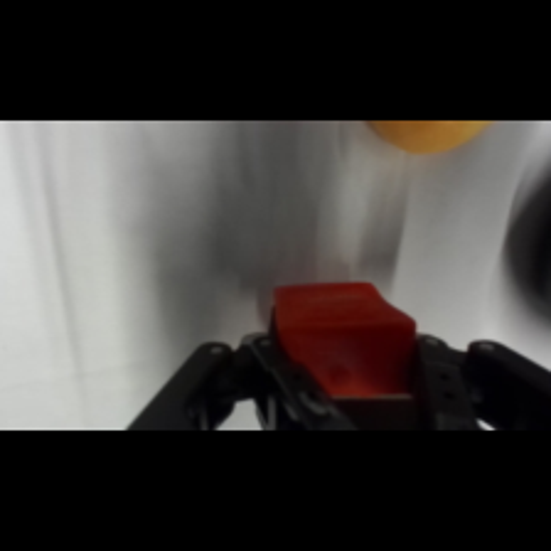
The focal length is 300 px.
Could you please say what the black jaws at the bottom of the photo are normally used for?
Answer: Gripping and holding objects
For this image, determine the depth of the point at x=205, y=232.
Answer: approximately 174 millimeters
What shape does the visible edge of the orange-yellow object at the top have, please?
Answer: Rounded, curved
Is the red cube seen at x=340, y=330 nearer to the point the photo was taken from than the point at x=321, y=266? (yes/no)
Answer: yes
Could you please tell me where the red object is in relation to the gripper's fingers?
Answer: Between the gripper's fingers
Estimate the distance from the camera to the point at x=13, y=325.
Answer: approximately 181 millimeters
